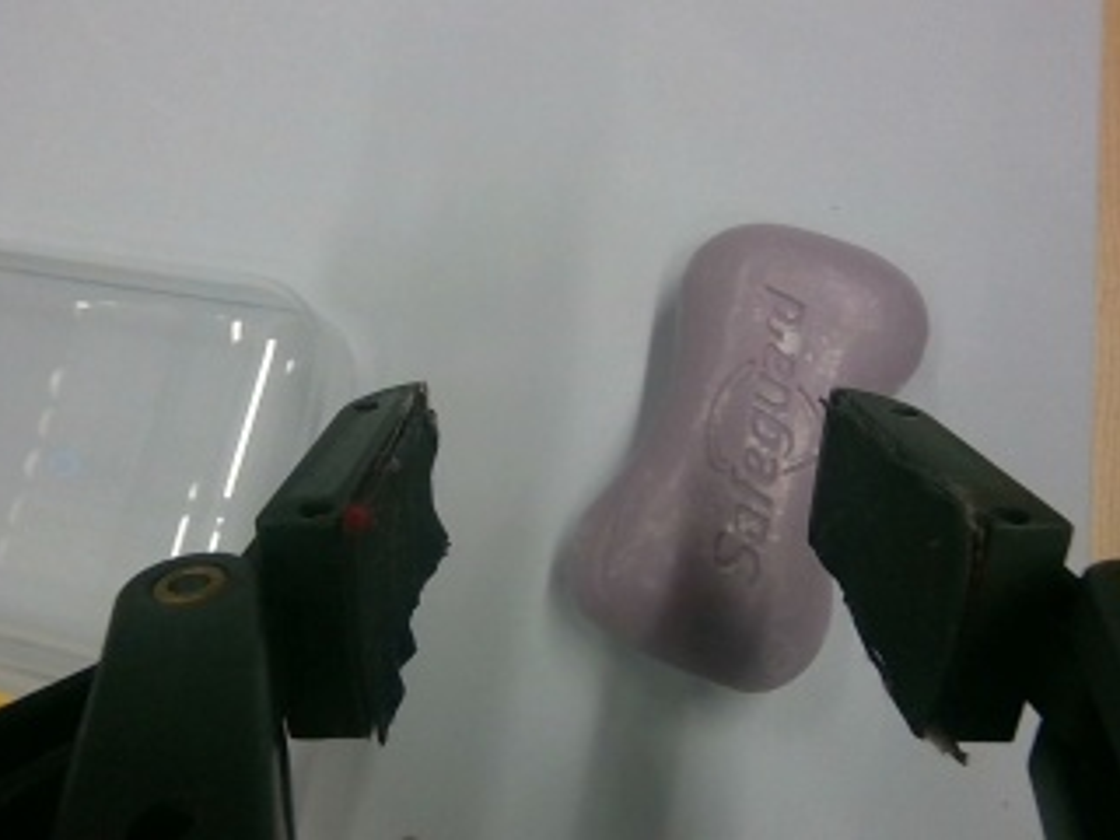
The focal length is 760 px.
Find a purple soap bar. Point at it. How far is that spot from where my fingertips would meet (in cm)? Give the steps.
Where the fingertips would meet: pixel (621, 471), depth ≈ 11.4 cm
Purple soap bar: pixel (694, 572), depth ≈ 13.8 cm
Ahead = object depth - fingertip depth = 13.8 - 11.4 = 2.4 cm
Right of the fingertips ≈ 1.5 cm
Down from the fingertips ≈ 2.0 cm
Distance = √(ahead² + right² + down²) = √(2.4² + 1.5² + 2.0²) = 3.5 cm
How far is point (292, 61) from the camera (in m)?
0.216
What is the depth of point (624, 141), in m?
0.196
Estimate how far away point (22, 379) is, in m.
0.201
